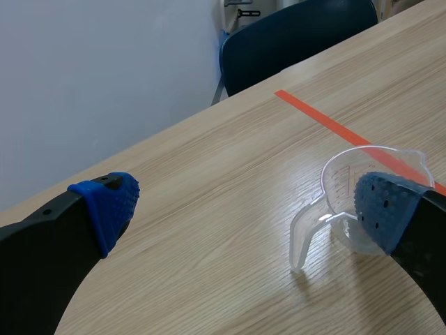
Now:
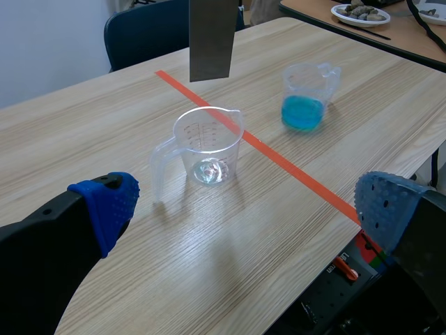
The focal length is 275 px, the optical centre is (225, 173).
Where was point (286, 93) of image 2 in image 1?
out of view
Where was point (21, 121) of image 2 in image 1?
[146, 160]
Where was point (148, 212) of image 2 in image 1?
[285, 284]
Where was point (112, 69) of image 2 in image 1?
[228, 94]
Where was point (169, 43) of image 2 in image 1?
[286, 56]
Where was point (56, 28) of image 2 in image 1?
[172, 56]
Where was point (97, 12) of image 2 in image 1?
[206, 33]
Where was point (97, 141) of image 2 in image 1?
[218, 182]
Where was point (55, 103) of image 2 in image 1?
[175, 138]
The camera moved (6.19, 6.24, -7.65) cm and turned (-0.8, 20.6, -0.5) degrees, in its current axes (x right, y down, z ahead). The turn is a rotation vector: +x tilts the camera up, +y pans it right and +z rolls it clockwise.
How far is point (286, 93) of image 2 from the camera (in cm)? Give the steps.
Same point in image 1: out of view, so can't triangulate
Estimated depth ≈ 47.3 cm
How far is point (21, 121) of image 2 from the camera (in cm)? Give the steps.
Same point in image 1: (146, 160)
Lens distortion: small
Without the rotation = (146, 160) rotated by (0.8, -20.6, 0.5) degrees = (21, 152)
Shift in y = 152 − 121 = 31 px
Pixels from centre = 152 − 173 = -21 px
Depth = (focal length × move down − pixels from centre × move ahead) ÷ shift = (275 × 6.24 − (-21) × (-7.65)) ÷ 31 = (1716 − 160.65) ÷ 31 = 1555.35 ÷ 31 = 50.2 cm
